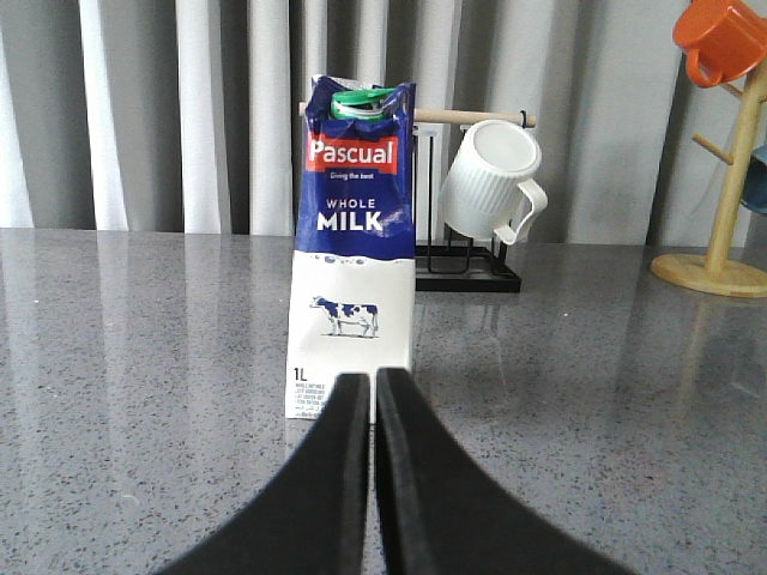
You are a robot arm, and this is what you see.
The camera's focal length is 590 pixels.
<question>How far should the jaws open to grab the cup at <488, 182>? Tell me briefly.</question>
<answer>About 96mm across.</answer>
